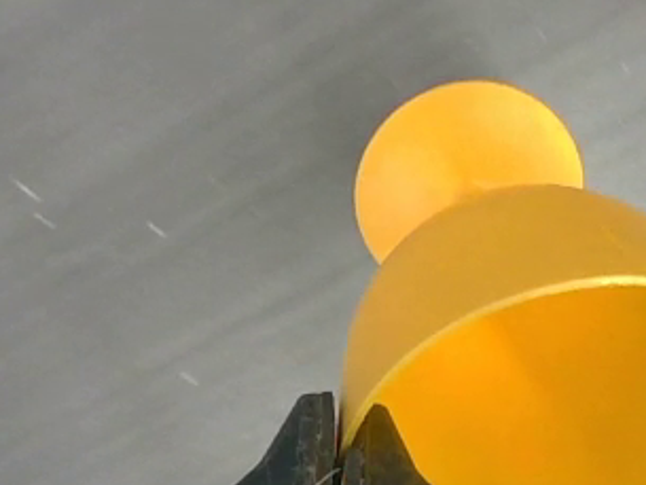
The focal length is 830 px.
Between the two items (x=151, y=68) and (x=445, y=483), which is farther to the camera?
(x=151, y=68)

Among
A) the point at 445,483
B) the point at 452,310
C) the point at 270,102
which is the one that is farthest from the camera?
the point at 270,102

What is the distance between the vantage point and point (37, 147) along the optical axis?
1.301 feet

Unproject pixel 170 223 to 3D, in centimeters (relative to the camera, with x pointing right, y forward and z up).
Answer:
(-7.0, 39.0, 0.8)

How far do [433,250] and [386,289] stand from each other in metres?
0.011

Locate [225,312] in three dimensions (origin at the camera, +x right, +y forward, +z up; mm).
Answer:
(-46, 391, -33)

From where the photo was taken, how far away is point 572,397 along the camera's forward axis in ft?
0.602

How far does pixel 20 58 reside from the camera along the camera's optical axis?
39.2 cm

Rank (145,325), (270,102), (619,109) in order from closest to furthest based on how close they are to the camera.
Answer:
(619,109), (270,102), (145,325)

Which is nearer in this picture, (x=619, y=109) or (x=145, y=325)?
(x=619, y=109)

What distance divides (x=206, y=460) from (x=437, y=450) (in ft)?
0.817

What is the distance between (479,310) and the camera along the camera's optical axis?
0.111m

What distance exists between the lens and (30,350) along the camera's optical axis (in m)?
0.412

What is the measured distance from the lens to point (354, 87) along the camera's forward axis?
0.367 m

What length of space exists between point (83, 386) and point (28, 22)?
17.3 centimetres

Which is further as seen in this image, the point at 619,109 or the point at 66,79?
the point at 66,79

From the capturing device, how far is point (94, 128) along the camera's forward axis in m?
0.390

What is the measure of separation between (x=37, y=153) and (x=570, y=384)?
0.294 m

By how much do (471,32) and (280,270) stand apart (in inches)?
5.22

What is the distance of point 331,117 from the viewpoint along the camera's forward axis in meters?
0.370

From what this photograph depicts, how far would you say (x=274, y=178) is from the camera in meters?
0.378

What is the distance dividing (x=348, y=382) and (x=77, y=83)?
298mm

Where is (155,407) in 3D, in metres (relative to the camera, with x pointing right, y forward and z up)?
(-0.082, 0.404, -0.081)
